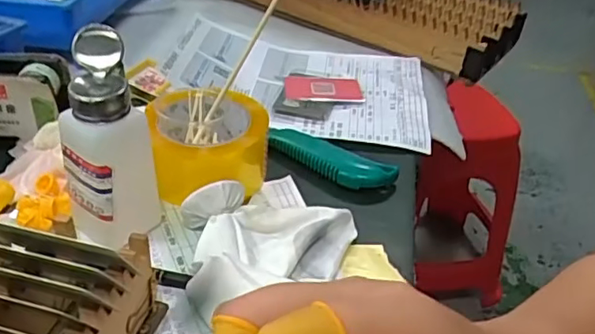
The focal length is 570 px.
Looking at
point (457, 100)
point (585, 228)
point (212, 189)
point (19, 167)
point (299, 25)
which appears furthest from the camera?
point (585, 228)

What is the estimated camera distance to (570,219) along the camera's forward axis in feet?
5.847

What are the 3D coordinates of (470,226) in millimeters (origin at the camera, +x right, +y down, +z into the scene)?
(464, 159, 1554)

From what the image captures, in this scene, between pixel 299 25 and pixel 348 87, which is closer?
pixel 348 87

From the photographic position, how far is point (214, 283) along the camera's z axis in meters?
0.378

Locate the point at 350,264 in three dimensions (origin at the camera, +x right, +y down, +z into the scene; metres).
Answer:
(0.040, 0.074, 0.431)

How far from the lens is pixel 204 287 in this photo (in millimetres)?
380

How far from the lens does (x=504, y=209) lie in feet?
4.225

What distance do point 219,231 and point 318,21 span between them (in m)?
0.442

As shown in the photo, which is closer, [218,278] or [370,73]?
[218,278]

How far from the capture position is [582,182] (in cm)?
183.3

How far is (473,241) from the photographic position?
1.556m

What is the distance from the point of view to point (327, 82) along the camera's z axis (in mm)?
647

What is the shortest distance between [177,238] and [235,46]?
0.318 metres

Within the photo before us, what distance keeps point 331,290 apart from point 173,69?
42.6 centimetres

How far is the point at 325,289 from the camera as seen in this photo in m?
0.190

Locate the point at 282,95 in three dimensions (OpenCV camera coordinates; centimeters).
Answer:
(-1.6, -7.6, 61.0)

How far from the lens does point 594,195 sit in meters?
1.826

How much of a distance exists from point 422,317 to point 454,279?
1168 millimetres

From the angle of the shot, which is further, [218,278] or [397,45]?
[397,45]

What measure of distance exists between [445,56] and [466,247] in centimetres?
95.6

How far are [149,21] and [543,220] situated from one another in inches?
55.72

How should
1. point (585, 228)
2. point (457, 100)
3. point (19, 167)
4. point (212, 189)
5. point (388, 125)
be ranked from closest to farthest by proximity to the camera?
point (212, 189) → point (19, 167) → point (388, 125) → point (457, 100) → point (585, 228)
